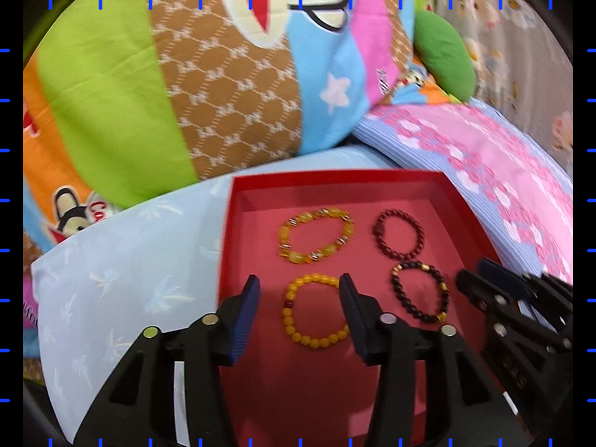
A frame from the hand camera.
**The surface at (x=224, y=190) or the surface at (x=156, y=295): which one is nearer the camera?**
The surface at (x=156, y=295)

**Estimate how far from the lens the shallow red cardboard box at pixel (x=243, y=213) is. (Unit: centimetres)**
Roughly 21.6 cm

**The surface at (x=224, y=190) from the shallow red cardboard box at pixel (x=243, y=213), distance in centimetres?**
Roughly 4.0 cm

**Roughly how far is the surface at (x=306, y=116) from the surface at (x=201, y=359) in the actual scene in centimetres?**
Roughly 25.7 cm

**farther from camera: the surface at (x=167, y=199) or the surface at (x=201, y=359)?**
The surface at (x=167, y=199)

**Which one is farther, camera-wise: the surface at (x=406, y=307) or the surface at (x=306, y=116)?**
The surface at (x=306, y=116)

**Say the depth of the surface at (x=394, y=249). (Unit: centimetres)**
Roughly 19.5 cm

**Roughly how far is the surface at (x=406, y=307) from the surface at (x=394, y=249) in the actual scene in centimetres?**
Roughly 6.2 cm

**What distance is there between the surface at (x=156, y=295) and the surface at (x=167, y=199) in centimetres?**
Roughly 10.8 cm

